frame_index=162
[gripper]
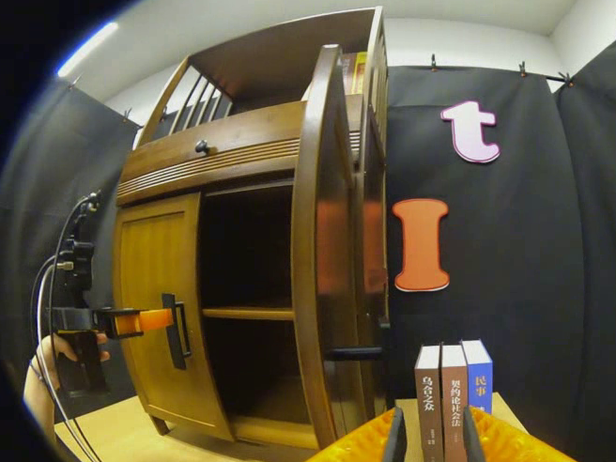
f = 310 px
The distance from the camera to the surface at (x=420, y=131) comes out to 100.2 centimeters.
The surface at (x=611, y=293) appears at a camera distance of 52.9 centimeters.
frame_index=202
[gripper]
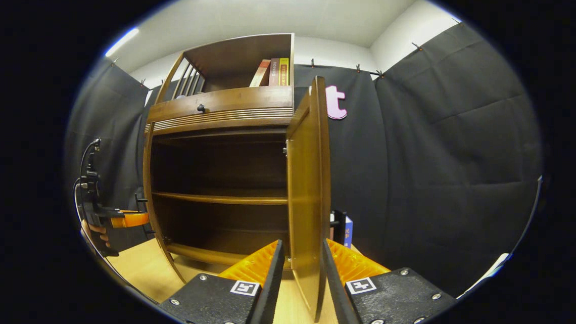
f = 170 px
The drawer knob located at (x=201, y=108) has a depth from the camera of 45.2 centimeters.
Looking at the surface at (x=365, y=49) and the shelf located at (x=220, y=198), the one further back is the surface at (x=365, y=49).
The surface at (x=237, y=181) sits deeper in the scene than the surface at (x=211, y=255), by 35.1 centimeters.
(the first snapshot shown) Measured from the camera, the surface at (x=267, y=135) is 51.8 centimeters away.
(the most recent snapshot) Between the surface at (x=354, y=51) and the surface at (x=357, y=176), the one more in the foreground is the surface at (x=357, y=176).
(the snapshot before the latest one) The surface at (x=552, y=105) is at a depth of 82.5 centimeters.
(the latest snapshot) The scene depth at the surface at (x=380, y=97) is 105.3 centimeters.
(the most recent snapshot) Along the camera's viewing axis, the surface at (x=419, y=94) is 67.9 centimeters out.
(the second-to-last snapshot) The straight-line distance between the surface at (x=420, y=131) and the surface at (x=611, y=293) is 92.7 centimeters.
